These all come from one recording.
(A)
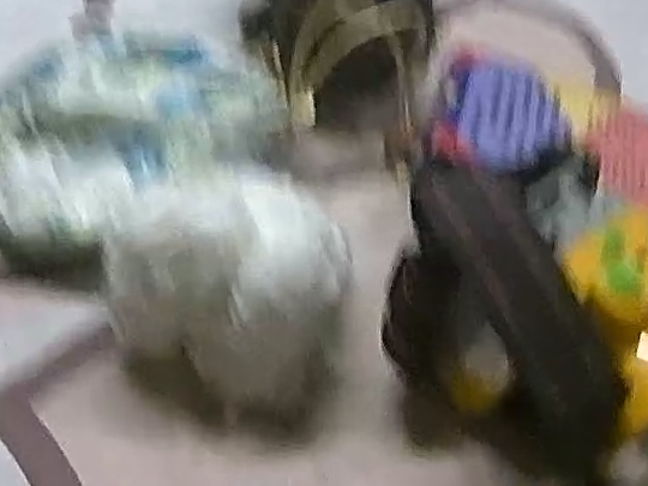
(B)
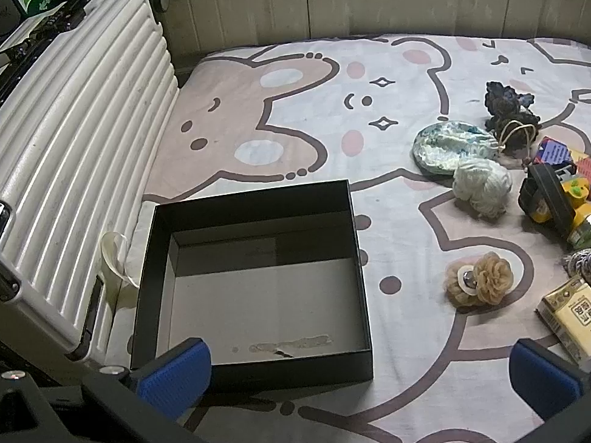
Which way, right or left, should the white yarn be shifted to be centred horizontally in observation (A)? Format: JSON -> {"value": "right"}
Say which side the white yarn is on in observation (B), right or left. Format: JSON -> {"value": "right"}
